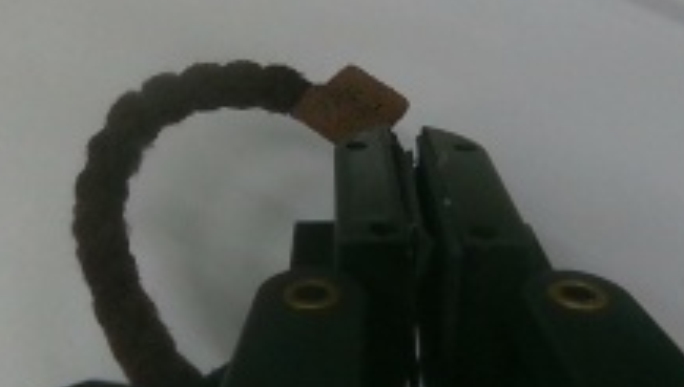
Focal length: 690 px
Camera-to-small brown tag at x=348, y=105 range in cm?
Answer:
Approximately 12.2 cm.
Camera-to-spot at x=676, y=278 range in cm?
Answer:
Approximately 15.3 cm.
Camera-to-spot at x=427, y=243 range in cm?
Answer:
Approximately 8.7 cm.
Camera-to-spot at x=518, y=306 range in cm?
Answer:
Approximately 7.3 cm.
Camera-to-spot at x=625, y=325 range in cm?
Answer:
Approximately 6.8 cm.
